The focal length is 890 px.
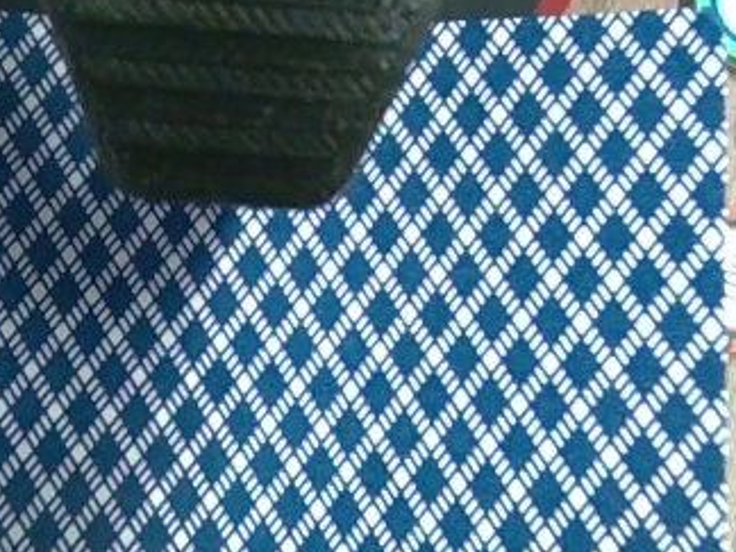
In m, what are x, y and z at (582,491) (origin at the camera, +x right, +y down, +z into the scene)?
(0.015, 0.015, 0.065)

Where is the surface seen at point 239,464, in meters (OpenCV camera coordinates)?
(-0.009, 0.014, 0.066)

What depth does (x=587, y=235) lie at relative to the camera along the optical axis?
0.066 m

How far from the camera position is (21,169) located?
0.223 feet

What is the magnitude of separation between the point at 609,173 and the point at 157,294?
0.035m

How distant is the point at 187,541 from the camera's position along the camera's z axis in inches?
2.56

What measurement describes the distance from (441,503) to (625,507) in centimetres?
1.3

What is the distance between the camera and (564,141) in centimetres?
6.7

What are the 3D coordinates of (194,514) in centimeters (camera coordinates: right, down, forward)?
(-1.3, 1.7, 6.5)

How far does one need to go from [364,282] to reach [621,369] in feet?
0.062

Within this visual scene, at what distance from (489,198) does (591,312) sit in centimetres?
1.1

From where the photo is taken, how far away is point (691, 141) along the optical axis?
0.066 metres

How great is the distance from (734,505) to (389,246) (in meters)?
0.220

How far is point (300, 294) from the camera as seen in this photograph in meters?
0.067

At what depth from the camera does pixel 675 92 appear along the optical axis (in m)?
0.066

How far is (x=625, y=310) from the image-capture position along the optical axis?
6.6 cm

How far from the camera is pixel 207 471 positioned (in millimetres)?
65
